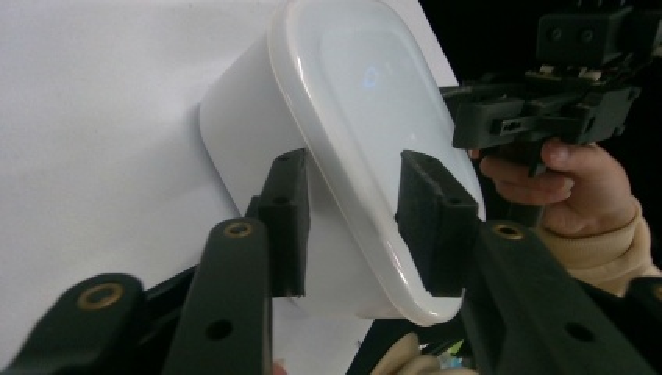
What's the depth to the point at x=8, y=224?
0.09 metres.
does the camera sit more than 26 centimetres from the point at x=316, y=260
No.
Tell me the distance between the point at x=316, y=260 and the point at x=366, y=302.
0.02 metres.
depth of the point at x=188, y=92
0.14 metres.
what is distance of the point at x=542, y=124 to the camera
0.18 metres.
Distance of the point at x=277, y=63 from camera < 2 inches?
No.
